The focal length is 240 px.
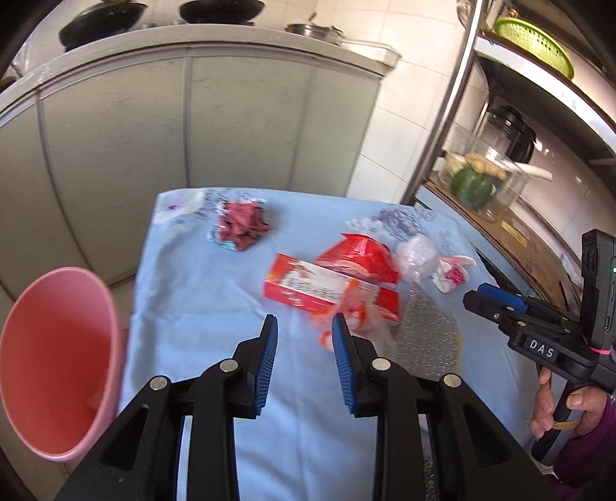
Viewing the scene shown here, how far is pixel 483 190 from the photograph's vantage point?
1.236 ft

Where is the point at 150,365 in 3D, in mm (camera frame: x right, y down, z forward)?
(-131, 88, 154)

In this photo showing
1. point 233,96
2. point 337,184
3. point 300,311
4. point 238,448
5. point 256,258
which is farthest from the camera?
point 337,184

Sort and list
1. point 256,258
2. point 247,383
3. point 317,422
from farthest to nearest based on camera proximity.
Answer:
point 256,258, point 317,422, point 247,383

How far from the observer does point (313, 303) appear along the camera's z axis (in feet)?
0.733

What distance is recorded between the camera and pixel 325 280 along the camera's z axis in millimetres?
232

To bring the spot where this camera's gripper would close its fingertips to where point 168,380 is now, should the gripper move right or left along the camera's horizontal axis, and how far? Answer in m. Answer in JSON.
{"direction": "left", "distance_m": 0.048}

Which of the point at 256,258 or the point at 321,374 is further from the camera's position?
the point at 256,258

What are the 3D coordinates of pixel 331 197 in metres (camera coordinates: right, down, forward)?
(0.039, -0.098, 0.355)

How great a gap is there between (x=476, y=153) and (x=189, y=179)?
2.427 feet

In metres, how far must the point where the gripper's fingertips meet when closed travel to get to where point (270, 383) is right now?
0.085

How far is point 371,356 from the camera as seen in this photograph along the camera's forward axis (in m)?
0.086

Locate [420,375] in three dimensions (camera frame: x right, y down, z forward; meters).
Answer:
(0.108, 0.107, 0.186)

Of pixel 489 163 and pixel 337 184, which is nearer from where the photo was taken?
pixel 489 163

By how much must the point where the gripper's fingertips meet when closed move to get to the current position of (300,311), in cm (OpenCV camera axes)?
(-0.5, 1.5, 10.0)

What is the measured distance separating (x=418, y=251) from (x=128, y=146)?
659 millimetres

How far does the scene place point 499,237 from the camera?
0.374 meters

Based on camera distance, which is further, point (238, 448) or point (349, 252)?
point (349, 252)

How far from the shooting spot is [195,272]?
23.3 centimetres

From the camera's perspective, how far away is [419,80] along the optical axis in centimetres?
63.6

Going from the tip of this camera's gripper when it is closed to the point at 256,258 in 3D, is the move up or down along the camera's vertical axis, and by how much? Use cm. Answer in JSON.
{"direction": "up", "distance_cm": 3.8}

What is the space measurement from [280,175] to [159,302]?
28.97 inches

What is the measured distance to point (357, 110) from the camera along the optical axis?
2.689ft

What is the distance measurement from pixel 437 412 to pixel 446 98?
20.98 inches

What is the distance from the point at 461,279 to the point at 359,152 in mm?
906

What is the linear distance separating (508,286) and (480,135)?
45.5 centimetres

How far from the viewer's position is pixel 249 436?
140 mm
